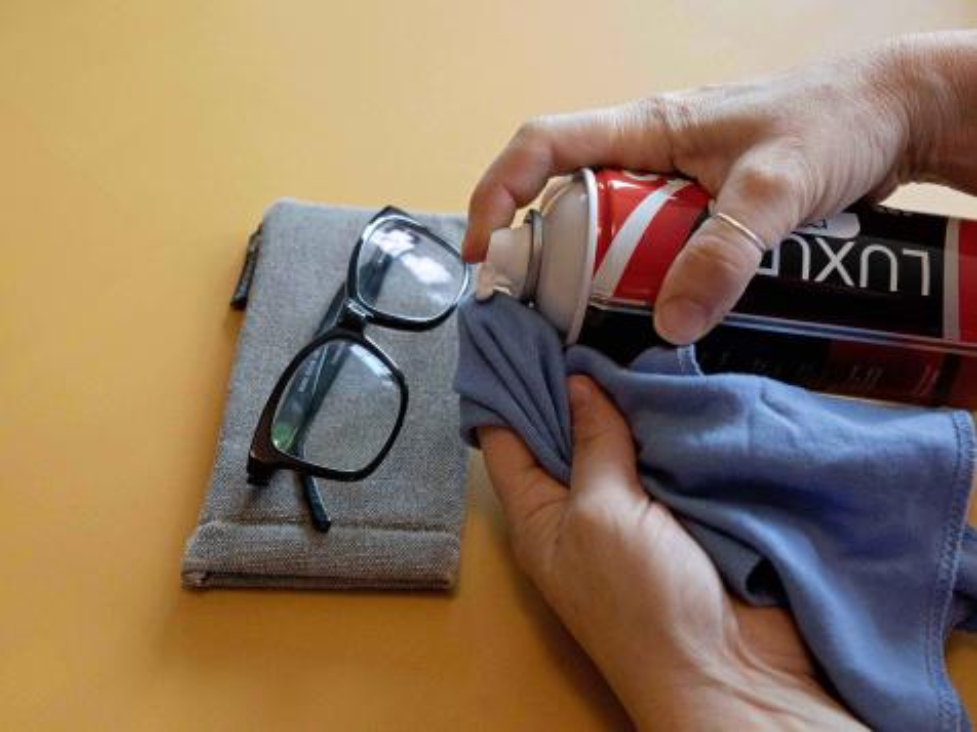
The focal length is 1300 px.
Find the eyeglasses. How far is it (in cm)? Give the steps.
Pixel: (352, 368)
Edge pixels: (302, 486), (425, 228)
Size in the image = √((425 − 302)² + (486 − 228)²) = 286 px
Real size ≈ 11.5 cm
Distance = focal length × real size ÷ size in the image = 1300 × 11.5 ÷ 286 = 52.3 cm
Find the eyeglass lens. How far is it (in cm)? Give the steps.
Pixel: (337, 407)
Edge pixels: (298, 458), (376, 357)
Size in the image = √((376 − 298)² + (458 − 357)²) = 128 px
Real size ≈ 5.1 cm
Distance = focal length × real size ÷ size in the image = 1300 × 5.1 ÷ 128 = 51.8 cm
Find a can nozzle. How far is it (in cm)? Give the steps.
Pixel: (512, 261)
Edge pixels: (487, 298), (536, 212)
Size in the image = √((536 − 487)² + (298 − 212)²) = 99 px
Real size ≈ 3.6 cm
Distance = focal length × real size ÷ size in the image = 1300 × 3.6 ÷ 99 = 47.3 cm
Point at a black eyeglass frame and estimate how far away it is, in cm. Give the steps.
Pixel: (358, 337)
Edge pixels: (263, 484), (425, 228)
Size in the image = √((425 − 263)² + (484 − 228)²) = 303 px
Real size ≈ 12.1 cm
Distance = focal length × real size ÷ size in the image = 1300 × 12.1 ÷ 303 = 51.9 cm
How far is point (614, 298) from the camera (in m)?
0.457
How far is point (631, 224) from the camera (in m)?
0.456
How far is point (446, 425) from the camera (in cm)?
52.0
